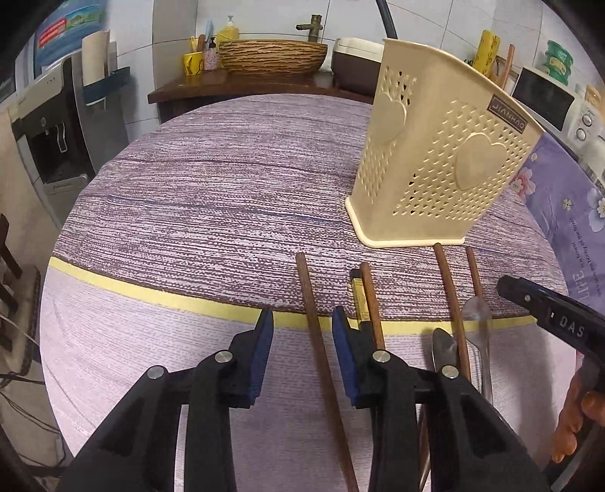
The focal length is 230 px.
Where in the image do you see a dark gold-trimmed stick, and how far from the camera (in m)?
(357,298), 0.151 m

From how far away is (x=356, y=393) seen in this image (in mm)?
61

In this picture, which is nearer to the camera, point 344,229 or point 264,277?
point 264,277

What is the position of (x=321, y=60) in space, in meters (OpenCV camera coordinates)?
(0.064, -0.655, 0.581)

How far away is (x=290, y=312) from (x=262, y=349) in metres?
0.059

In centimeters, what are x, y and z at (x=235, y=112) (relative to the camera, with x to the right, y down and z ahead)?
(-11.6, -24.4, 33.6)

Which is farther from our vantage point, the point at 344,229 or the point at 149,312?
the point at 344,229

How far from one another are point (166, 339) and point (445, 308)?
0.204 meters

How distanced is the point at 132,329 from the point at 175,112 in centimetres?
76.8

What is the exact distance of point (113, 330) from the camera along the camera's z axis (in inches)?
4.44

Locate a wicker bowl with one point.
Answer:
(272,54)

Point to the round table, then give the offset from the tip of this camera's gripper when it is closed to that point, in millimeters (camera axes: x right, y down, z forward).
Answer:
(212, 189), offset (-87, -97, 76)

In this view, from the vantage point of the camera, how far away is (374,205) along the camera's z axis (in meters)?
0.164

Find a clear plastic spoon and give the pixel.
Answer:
(478, 314)

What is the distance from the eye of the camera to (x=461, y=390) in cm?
5.1

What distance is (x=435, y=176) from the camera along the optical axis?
13.2 centimetres

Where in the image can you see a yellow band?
(151, 295)

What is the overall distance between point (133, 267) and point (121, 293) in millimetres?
24

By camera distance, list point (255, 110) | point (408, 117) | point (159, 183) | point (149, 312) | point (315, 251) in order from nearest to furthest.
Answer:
1. point (408, 117)
2. point (149, 312)
3. point (315, 251)
4. point (159, 183)
5. point (255, 110)

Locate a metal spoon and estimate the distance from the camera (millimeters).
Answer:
(444,349), 124 millimeters

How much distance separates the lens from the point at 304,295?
152mm

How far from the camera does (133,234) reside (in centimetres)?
16.2

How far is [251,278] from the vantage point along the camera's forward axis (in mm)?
155
